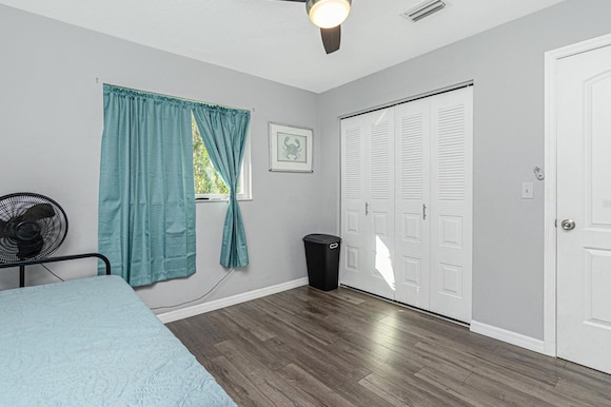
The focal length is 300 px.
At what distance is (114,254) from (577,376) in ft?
11.3

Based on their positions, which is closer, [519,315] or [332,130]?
[519,315]

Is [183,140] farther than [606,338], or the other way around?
[183,140]

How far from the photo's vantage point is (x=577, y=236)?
2090 millimetres

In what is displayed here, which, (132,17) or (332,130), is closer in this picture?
(132,17)

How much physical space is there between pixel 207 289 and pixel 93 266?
1.03m

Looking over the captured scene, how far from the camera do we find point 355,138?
3.61 m

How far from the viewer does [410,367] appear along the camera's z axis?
2050 mm

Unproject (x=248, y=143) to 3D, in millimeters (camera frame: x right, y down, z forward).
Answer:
(-645, -668, 3345)

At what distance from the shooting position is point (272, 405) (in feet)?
5.57

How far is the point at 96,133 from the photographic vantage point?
2.42 metres

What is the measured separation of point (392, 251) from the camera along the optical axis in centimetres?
325

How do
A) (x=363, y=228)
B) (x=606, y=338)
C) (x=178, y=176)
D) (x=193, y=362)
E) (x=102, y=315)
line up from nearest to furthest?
(x=193, y=362), (x=102, y=315), (x=606, y=338), (x=178, y=176), (x=363, y=228)

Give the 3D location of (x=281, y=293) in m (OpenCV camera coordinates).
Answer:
(-0.28, 1.08, 3.56)

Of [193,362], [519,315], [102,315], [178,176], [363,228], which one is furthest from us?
[363,228]

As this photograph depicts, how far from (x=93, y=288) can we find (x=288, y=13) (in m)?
2.31

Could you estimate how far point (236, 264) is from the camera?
3168 millimetres

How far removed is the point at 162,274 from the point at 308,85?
2706 mm

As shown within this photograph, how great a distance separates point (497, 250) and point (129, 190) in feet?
10.2

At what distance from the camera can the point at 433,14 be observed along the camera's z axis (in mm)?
2226

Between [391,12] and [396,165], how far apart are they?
144 cm

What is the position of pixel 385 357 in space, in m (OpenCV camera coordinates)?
(0.58, 1.12, 2.17)

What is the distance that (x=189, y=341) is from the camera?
8.04 feet
